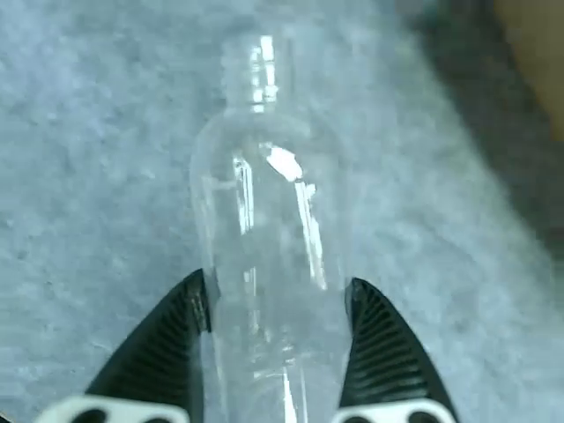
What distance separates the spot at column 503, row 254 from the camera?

Approximately 14.9 cm.

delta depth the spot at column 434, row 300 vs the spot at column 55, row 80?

The gap is 2.9 cm.

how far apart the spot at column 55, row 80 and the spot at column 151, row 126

3.3 cm

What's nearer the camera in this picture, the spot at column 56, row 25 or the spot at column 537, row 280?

The spot at column 56, row 25 sits closer.

